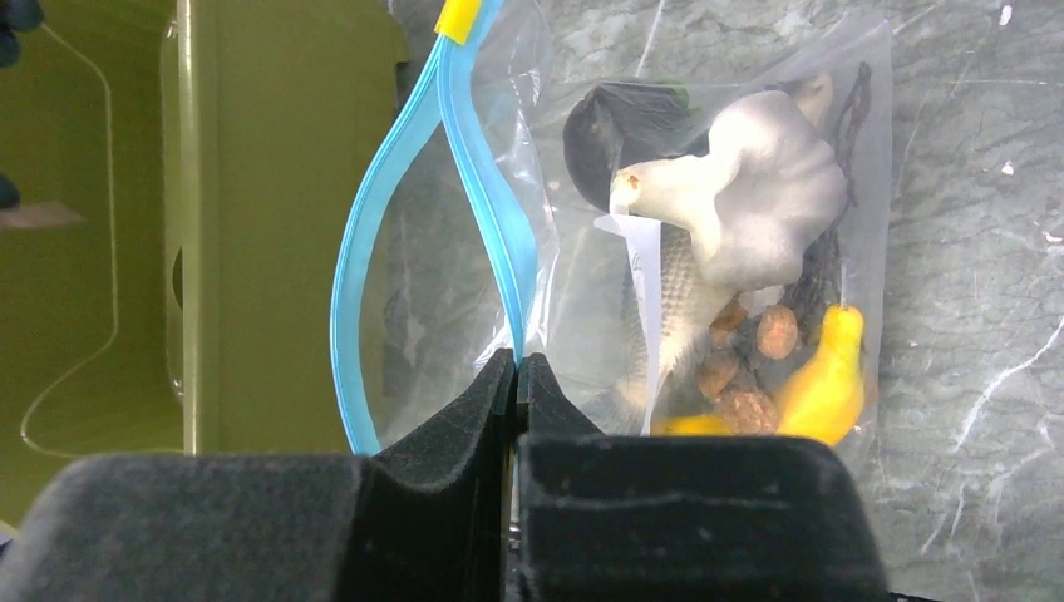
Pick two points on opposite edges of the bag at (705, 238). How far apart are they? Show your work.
Actual size ≈ 16.9 cm
Edges: (558, 238), (885, 238)
Apparent size = 885 − 558 = 327 px
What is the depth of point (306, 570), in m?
0.030
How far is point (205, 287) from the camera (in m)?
0.231
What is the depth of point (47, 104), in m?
0.387
